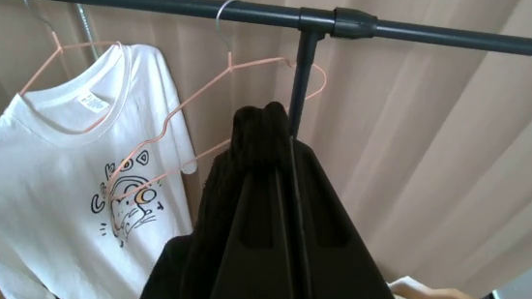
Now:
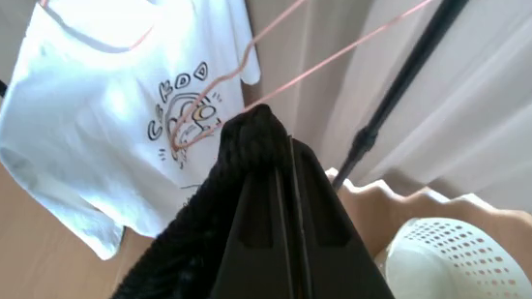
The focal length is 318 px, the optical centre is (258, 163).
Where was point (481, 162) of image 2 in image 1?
[398, 238]
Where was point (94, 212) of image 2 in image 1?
[28, 276]
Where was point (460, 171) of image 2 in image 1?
[386, 249]
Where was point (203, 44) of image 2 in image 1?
[145, 137]
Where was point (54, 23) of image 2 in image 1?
[26, 107]
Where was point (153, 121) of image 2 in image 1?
[97, 195]
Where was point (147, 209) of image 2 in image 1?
[82, 281]
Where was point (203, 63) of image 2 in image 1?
[145, 151]
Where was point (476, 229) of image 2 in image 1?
out of view
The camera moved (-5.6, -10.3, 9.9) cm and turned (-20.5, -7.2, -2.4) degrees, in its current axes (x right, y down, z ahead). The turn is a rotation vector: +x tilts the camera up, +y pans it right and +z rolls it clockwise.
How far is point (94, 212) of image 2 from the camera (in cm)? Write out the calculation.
In image 1: (28, 276)
Lens distortion: small
Corrected for the turn = (28, 276) rotated by (20.5, 7.2, 2.4) degrees = (92, 146)
Shift in y = 146 − 212 = -66 px
Pixels from centre = 146 − 163 = -17 px
Depth = (focal length × move down − pixels from centre × move ahead) / shift = (318 × (-10.3) − (-17) × 9.9) / (-66) = (-3275.4 − (-168.3)) / (-66) = -3107.1 / (-66) = 47.1 cm
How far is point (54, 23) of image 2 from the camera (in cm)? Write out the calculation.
In image 1: (26, 107)
Lens distortion: small
Corrected for the turn = (26, 107) rotated by (20.5, 7.2, 2.4) degrees = (61, -23)
Shift in y = -23 − 23 = -46 px
Pixels from centre = -23 − 163 = -186 px
Depth = (focal length × move down − pixels from centre × move ahead) / shift = (318 × (-10.3) − (-186) × 9.9) / (-46) = (-3275.4 − (-1841.4)) / (-46) = -1434 / (-46) = 31.2 cm
